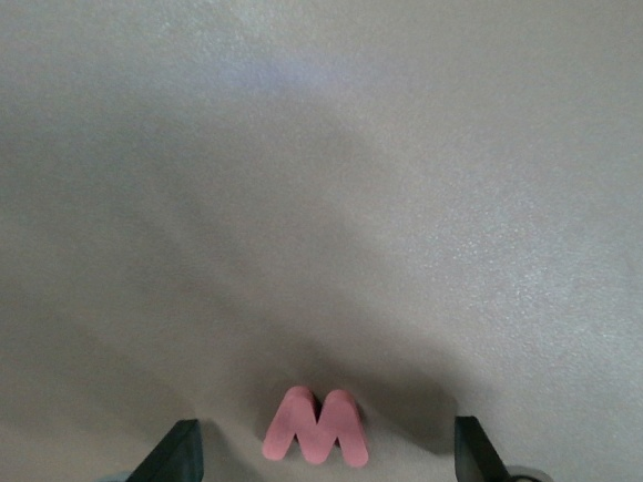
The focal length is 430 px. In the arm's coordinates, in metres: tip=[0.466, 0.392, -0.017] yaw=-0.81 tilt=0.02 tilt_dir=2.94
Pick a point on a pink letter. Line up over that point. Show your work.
Pink letter: at (338, 423)
Going straight down, the gripper lands at: (328, 423)
Offset right in the image ≈ 0.005 m
Offset up in the image ≈ 0.011 m
Image right, in the arm's axes = (cos(yaw), sin(yaw)) = (cos(-0.81), sin(-0.81)) = (0.689, -0.724)
Image up, in the arm's axes = (-sin(yaw), cos(yaw)) = (0.724, 0.689)
Move = offset right × image right + offset up × image up = 0.005 × (0.689, -0.724) + 0.011 × (0.724, 0.689) = (0.011, 0.004) m
New position = tip + move = (0.466, 0.392) + (0.011, 0.004) = (0.477, 0.396) m
Distance to move = √(0.011² + 0.004²) = 0.012 m
Lined up to begin with (within 0.02 m)? 0.012 < 0.02, so yes
